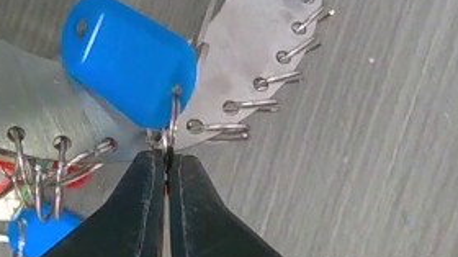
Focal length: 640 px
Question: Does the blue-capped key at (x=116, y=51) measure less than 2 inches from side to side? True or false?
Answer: true

